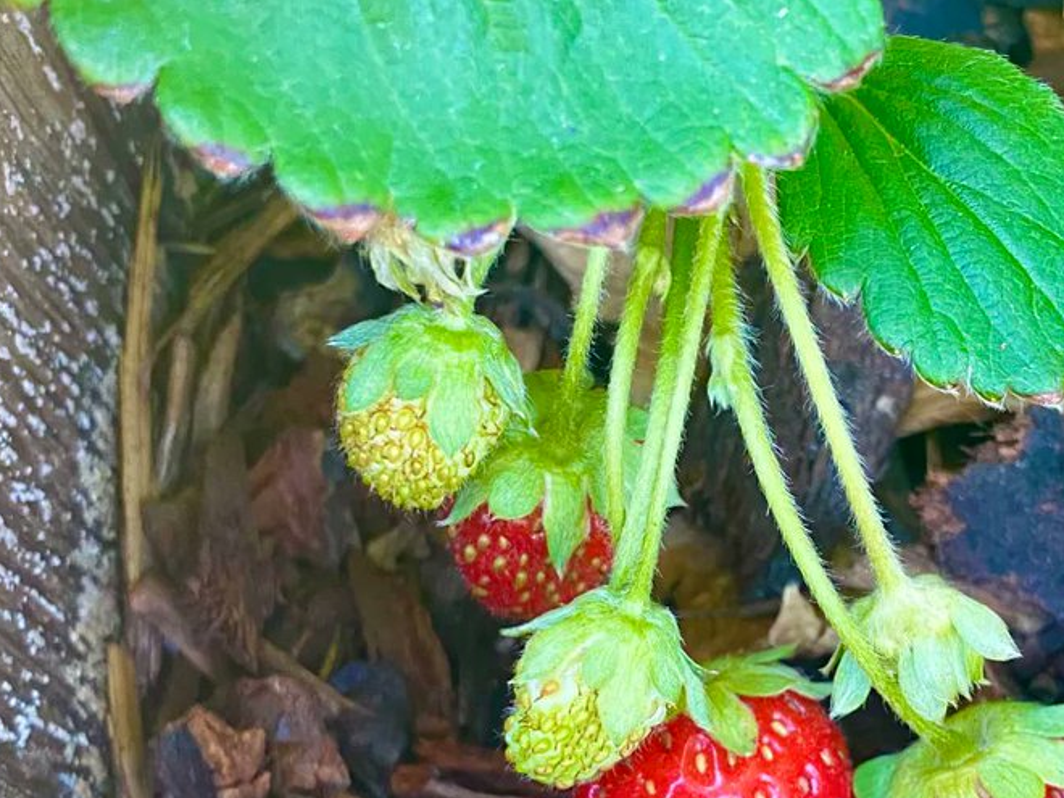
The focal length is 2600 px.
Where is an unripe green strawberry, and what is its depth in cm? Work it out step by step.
Location: (424, 402)
Endpoints: (379, 497), (466, 311)
Size in pixels = √((466 − 379)² + (497 − 311)²) = 205 px
Physical size ≈ 2.0 cm
Depth = focal length × physical size / size in pixels = 2600 × 2.0 / 205 = 25.4 cm
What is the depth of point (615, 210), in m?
0.220
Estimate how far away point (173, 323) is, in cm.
29.6
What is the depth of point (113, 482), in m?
0.279
